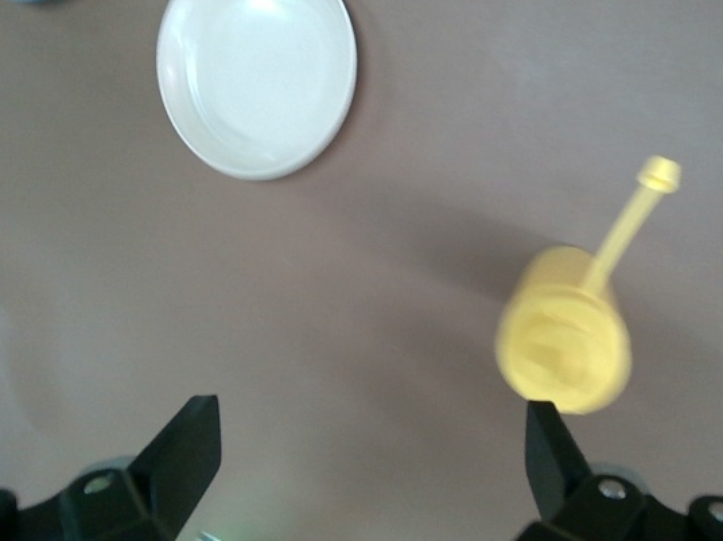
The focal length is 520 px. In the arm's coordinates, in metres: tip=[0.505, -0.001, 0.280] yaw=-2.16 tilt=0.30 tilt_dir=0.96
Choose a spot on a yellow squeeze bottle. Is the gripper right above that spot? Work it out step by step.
Yellow squeeze bottle: at (563, 345)
Where the gripper would land: (495, 255)
Error right in the image: about 0.056 m
Error up in the image: about -0.013 m
Image right, in the arm's axes = (cos(yaw), sin(yaw)) = (cos(-2.16), sin(-2.16)) = (-0.556, -0.831)
Image up, in the arm's axes = (-sin(yaw), cos(yaw)) = (0.831, -0.556)
Move = error right * image right + error up * image up = 0.056 * (-0.556, -0.831) + (-0.013) * (0.831, -0.556) = (-0.042, -0.039) m
New position = tip + move = (0.505, -0.001) + (-0.042, -0.039) = (0.463, -0.040) m
Distance to move = sqrt((-0.042)^2 + (-0.039)^2) = 0.057 m
Lined up (within 0.02 m)? 0.057 >= 0.02, so no
